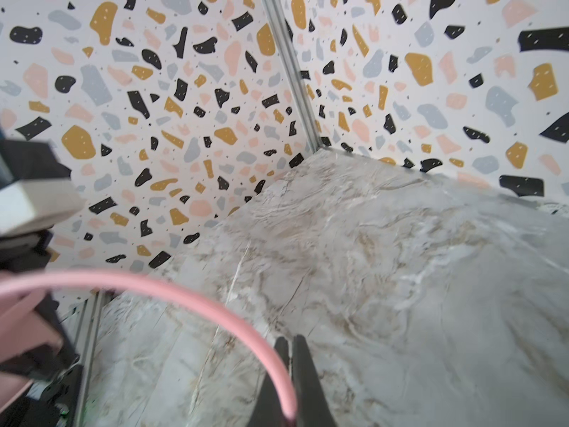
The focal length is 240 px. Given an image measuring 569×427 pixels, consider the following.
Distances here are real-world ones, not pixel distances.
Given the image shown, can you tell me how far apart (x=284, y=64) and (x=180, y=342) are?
0.673m

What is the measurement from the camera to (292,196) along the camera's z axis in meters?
0.611

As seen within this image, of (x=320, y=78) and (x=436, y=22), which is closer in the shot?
(x=436, y=22)

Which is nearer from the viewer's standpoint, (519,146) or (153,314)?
(519,146)

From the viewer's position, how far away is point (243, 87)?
0.648 m

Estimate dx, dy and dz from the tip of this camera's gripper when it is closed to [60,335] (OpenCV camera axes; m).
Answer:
(-0.160, 0.031, 0.081)

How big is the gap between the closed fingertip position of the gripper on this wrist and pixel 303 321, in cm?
28.0

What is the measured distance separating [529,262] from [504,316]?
84 mm

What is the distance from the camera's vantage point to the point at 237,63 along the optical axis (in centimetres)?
62.2

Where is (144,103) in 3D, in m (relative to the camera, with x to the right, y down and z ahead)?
(-0.326, -0.241, 0.565)

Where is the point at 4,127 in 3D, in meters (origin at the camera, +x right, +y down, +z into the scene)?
(-0.542, -0.156, 0.478)

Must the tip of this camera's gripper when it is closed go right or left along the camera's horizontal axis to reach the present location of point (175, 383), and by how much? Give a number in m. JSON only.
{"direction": "left", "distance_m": 0.165}

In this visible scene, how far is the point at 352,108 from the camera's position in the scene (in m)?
0.589

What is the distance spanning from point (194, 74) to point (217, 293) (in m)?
0.487

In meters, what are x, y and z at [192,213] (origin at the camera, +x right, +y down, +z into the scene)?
(-0.264, 0.000, 0.696)

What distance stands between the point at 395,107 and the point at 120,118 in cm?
60.5

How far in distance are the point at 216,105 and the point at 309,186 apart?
1.037 feet

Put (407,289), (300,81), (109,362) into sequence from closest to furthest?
(407,289) → (109,362) → (300,81)

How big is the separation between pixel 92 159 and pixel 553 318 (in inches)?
31.95

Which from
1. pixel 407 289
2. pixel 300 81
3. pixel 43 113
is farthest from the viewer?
pixel 300 81

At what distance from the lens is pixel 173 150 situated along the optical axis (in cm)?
62.3

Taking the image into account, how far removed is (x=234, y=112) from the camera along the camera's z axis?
660 millimetres

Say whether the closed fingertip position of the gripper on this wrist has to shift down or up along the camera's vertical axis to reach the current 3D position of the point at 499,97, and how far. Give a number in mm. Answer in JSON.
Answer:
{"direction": "up", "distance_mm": 207}

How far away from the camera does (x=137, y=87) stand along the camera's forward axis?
55.0 centimetres

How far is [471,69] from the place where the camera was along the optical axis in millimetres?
348

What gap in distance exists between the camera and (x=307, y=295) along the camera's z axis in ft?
1.263

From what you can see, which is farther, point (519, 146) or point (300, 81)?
point (300, 81)
